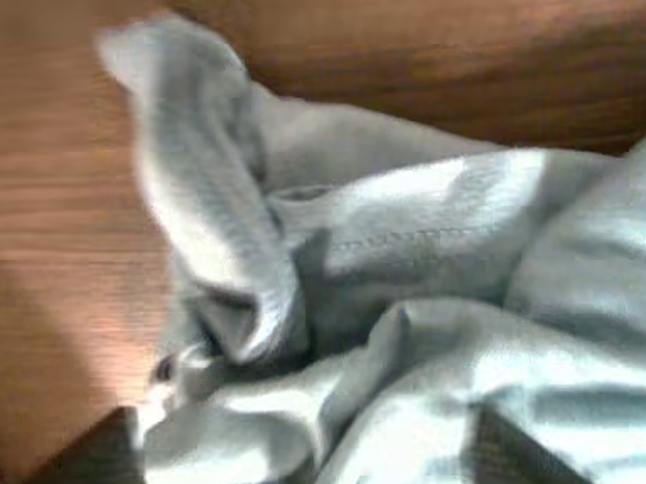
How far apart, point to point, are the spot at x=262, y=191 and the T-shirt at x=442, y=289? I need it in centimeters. 4.4 cm
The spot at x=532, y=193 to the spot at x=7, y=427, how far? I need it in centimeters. 20.3 cm
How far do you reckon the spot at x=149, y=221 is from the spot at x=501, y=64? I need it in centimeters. 10.3 cm
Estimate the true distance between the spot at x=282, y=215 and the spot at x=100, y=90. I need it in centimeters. 6.9 cm
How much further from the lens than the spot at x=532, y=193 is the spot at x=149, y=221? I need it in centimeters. 5.1 cm
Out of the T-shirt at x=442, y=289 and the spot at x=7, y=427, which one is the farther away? The spot at x=7, y=427
